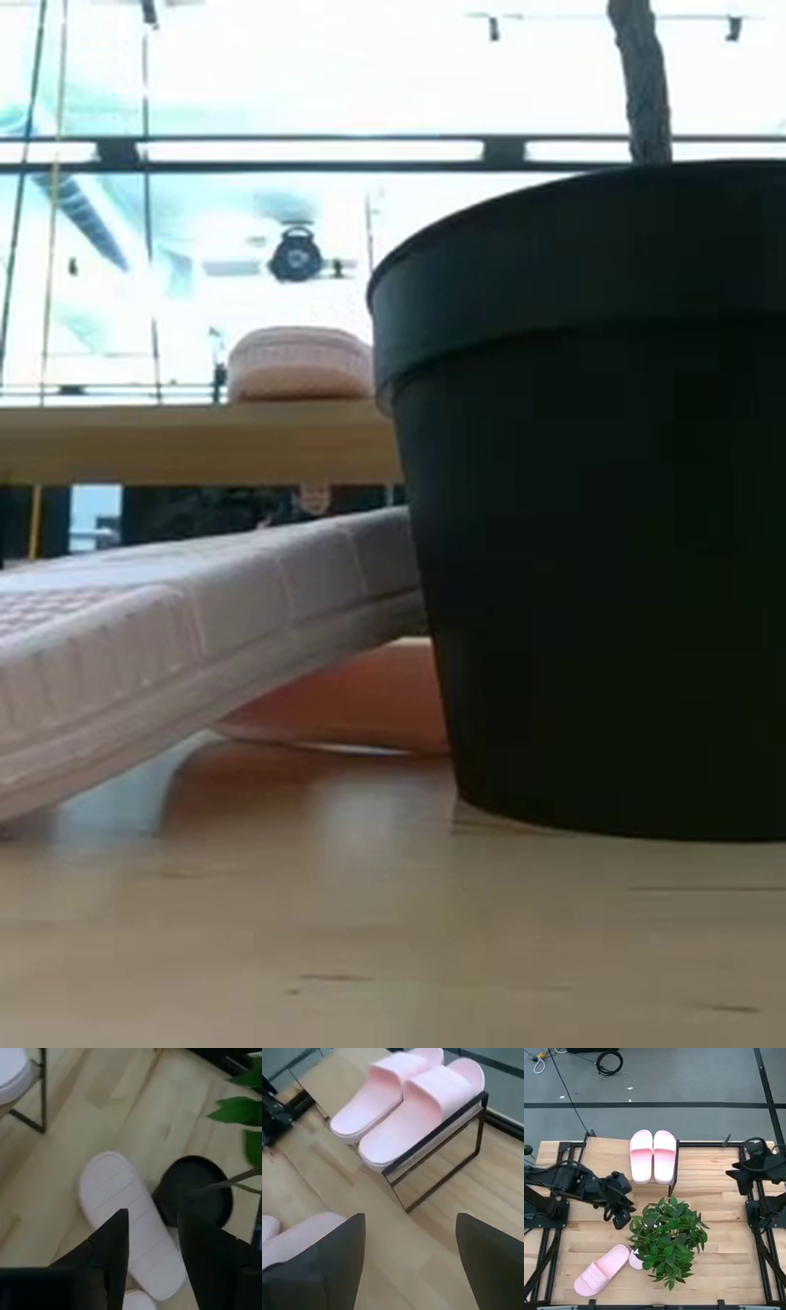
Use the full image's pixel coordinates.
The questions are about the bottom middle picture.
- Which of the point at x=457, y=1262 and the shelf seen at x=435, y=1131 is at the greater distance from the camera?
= point at x=457, y=1262
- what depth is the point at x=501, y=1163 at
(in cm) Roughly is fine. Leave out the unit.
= 50
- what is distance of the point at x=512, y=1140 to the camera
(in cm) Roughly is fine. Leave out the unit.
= 52
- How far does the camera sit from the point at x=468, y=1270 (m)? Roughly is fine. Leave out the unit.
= 0.09
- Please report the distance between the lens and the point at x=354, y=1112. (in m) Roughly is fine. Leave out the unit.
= 0.44
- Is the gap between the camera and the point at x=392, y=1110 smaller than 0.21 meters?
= no
